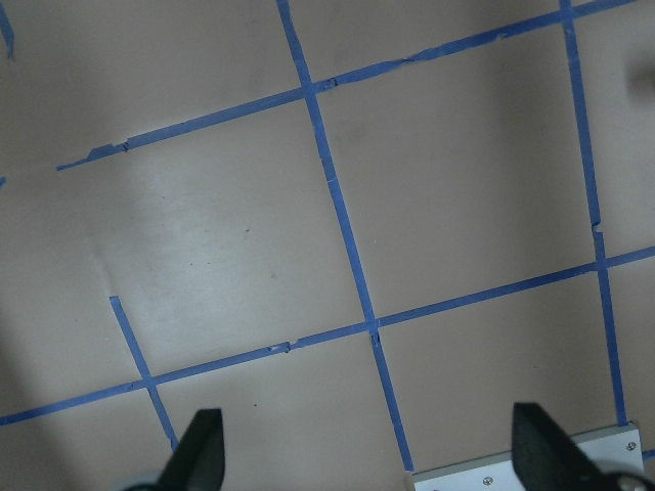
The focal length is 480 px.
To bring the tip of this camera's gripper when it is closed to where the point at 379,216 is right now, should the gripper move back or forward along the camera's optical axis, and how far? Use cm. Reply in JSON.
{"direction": "forward", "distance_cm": 30.7}

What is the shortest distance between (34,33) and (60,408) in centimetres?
38.4

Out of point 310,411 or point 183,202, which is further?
point 310,411

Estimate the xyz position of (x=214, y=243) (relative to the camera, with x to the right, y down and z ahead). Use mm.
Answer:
(-114, -2, 473)

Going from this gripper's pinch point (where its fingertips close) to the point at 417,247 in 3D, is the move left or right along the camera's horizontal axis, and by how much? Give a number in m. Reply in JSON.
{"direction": "right", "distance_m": 0.075}

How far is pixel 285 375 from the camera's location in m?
0.51

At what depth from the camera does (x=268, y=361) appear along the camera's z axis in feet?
1.66

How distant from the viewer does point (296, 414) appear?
52.4cm

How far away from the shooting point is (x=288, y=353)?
504 mm

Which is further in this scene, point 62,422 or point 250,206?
point 62,422

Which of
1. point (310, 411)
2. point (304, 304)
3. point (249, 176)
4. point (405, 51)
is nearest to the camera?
point (405, 51)

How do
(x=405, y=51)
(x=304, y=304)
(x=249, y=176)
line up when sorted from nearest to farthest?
1. (x=405, y=51)
2. (x=249, y=176)
3. (x=304, y=304)

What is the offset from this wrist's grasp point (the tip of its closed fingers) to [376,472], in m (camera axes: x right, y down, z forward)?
(0.041, 0.201, 0.383)

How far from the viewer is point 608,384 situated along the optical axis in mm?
515

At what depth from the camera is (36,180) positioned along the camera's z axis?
457mm

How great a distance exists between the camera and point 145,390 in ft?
1.69

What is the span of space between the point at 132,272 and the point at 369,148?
10.51 inches

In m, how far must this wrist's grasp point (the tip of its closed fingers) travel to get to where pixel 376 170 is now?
0.32

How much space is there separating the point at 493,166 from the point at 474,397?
250 mm

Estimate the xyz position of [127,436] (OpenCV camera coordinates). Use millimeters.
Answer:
(-226, 213, 530)

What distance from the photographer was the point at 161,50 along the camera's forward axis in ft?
1.40

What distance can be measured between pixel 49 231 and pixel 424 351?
399 millimetres

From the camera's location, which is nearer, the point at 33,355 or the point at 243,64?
the point at 243,64

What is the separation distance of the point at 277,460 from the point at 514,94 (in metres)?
0.46

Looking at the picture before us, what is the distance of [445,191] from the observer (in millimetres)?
460

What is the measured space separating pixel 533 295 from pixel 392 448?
9.06 inches

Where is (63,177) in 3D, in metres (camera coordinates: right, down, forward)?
(-0.255, -0.065, 0.456)
